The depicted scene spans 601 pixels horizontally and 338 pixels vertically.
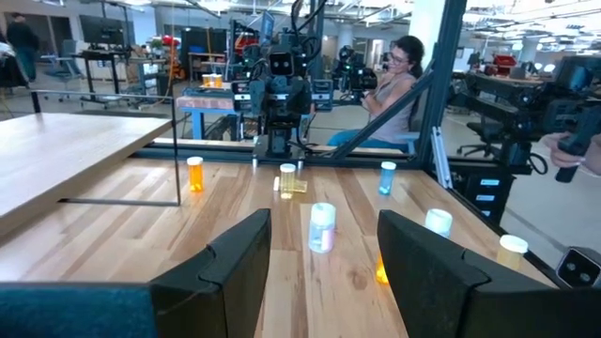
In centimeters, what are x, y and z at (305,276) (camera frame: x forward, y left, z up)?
(36.6, -0.4, -12.7)

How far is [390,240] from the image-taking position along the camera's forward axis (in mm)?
95

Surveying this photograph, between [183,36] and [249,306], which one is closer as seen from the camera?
[249,306]

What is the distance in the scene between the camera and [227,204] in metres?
0.529

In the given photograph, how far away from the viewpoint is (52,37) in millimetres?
3687

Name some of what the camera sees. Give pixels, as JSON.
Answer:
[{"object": "seated person", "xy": [394, 79]}]

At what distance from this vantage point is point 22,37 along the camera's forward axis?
11.815 feet

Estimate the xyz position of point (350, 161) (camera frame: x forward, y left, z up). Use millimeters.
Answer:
(741, -117, 23)

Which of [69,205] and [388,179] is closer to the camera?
[69,205]

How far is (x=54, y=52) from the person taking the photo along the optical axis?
3.742 metres

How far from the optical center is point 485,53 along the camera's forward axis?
13.105 feet

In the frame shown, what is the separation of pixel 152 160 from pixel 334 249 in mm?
509

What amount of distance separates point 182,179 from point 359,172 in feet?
1.285

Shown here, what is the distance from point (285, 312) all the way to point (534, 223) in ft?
8.529

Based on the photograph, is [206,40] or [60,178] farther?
[206,40]

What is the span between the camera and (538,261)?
41.9cm

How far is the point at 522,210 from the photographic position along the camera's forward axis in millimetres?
2412

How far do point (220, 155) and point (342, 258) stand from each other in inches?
17.28
